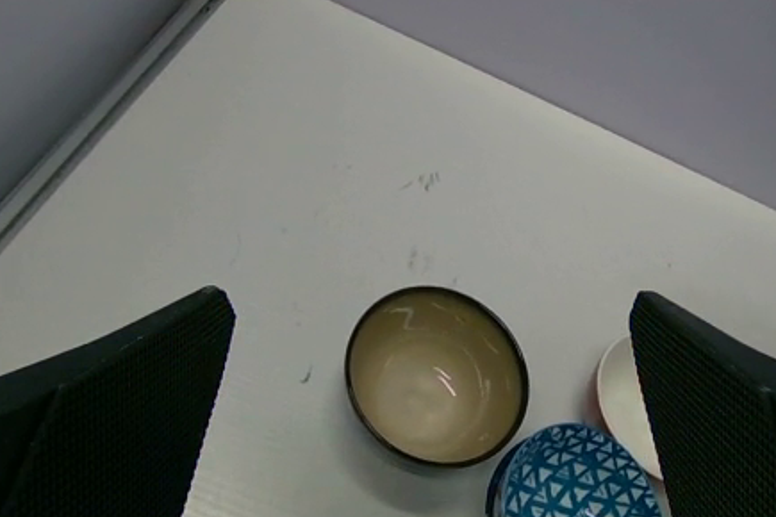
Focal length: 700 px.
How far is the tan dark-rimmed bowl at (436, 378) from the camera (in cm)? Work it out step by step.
Actual span ≈ 11.6 cm
Edge pixels: (436, 287), (436, 464)
Span in the image = 464 - 287 = 177 px
Depth = focal length * actual span / span in the image = 700 * 11.6 / 177 = 45.9 cm
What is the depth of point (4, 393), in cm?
8.8
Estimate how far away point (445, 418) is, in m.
0.484
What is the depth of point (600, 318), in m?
0.600
